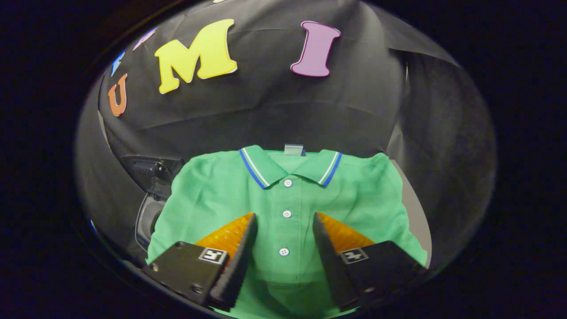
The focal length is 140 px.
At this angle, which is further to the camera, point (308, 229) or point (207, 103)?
point (207, 103)

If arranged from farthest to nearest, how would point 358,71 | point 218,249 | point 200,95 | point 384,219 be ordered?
point 200,95, point 358,71, point 384,219, point 218,249

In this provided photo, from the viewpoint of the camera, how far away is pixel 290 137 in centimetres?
59.0

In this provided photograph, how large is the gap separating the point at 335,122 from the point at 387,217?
0.48 m

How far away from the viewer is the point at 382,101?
15.66 inches

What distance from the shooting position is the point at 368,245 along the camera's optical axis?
6.9cm

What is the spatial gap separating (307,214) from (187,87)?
603 mm

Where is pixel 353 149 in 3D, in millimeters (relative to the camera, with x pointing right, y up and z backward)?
(289, 54, -581)

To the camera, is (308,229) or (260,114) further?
(260,114)

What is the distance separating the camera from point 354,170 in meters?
0.18

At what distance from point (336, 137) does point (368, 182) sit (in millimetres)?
443

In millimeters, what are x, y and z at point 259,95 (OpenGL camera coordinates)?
(-99, 264, -445)

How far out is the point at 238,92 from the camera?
0.43m

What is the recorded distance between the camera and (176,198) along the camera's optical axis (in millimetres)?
138

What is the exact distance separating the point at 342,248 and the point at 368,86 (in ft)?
1.79

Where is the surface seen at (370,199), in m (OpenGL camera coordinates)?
(0.098, -0.052, -0.142)

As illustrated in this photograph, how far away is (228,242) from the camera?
0.08 m

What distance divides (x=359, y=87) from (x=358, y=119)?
14.6 cm

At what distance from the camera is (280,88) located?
0.43 metres

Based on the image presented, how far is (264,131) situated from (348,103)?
1.154 ft

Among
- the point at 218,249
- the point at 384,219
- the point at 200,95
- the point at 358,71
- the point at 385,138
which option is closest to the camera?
the point at 218,249

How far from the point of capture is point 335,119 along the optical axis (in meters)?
0.51

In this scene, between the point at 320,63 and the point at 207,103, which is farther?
the point at 207,103
